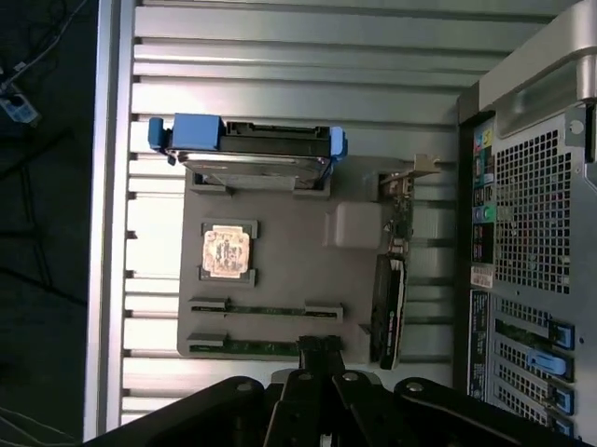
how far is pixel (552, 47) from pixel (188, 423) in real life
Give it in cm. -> It's about 29.0 centimetres.
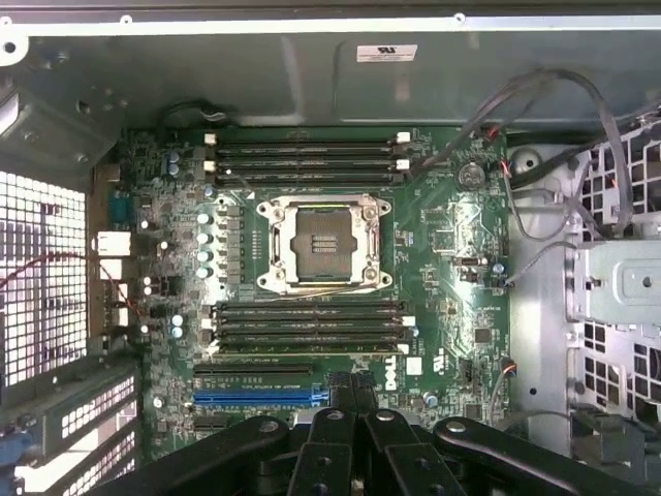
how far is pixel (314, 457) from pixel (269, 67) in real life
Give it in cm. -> It's about 20.6 centimetres.
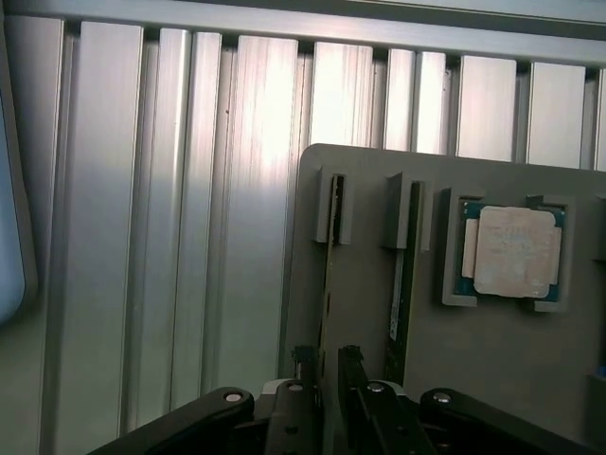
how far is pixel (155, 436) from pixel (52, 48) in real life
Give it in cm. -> It's about 19.6 centimetres.
